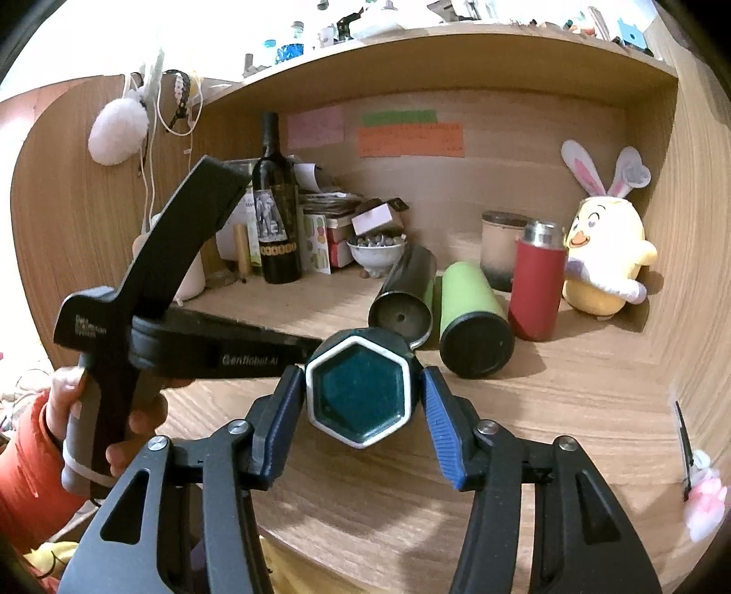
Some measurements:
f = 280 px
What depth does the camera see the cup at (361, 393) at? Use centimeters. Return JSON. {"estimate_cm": 11}
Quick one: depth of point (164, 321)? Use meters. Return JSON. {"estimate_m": 0.09}
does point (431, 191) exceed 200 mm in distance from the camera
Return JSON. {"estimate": true}
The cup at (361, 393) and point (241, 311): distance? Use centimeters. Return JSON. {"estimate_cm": 32}
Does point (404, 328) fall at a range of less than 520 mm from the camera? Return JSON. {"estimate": true}
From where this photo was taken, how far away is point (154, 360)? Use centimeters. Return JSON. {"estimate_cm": 8}
